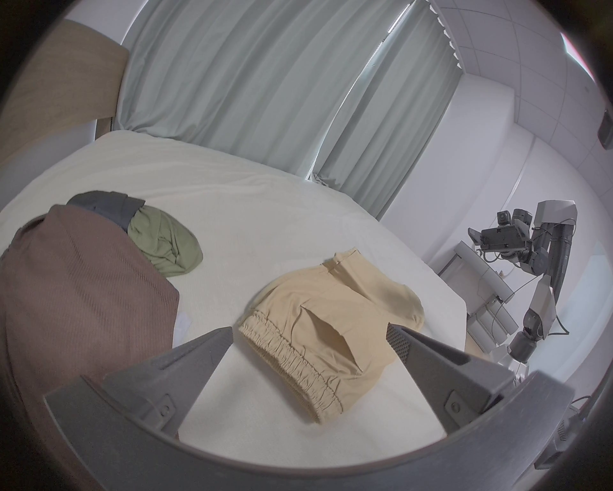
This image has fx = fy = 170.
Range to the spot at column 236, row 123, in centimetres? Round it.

86 cm.

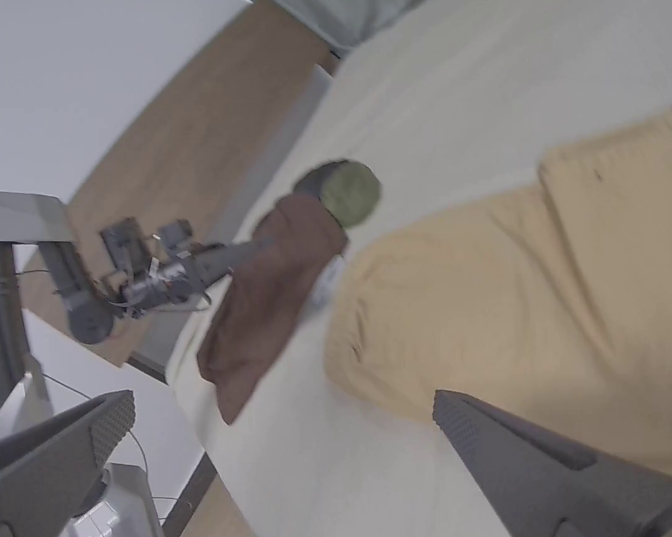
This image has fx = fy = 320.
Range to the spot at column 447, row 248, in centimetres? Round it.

32 cm.

